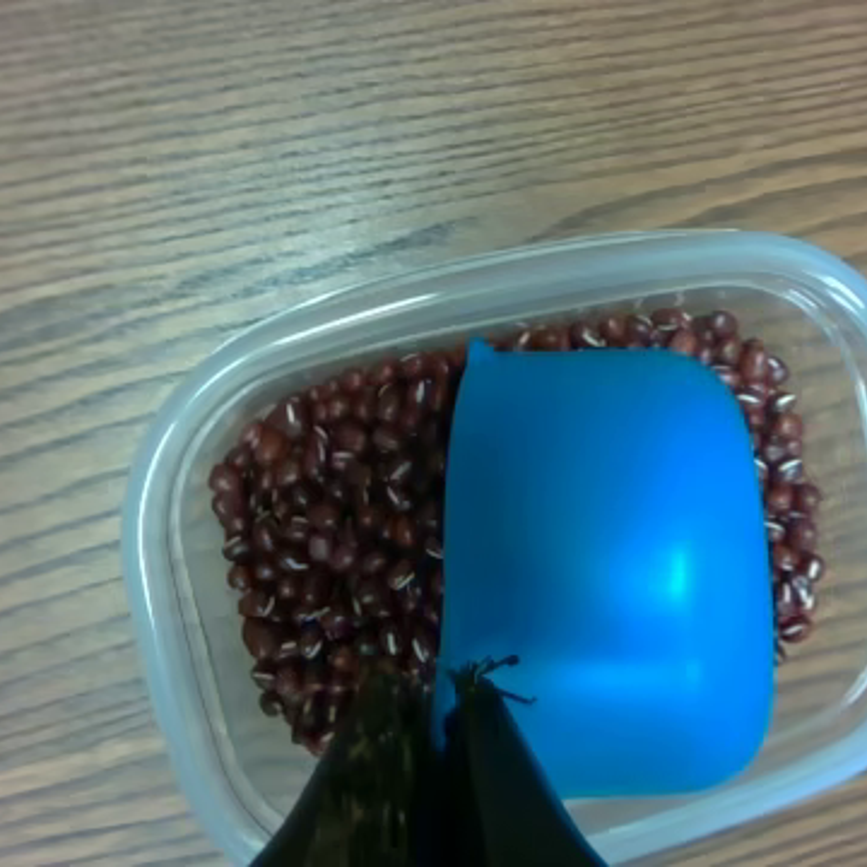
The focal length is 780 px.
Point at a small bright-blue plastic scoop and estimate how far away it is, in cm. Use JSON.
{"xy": [608, 574], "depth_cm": 11.1}
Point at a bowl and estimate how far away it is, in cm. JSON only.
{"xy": [858, 677], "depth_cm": 16.6}
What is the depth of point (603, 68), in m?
0.218
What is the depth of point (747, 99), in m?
0.224
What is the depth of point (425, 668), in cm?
16.2
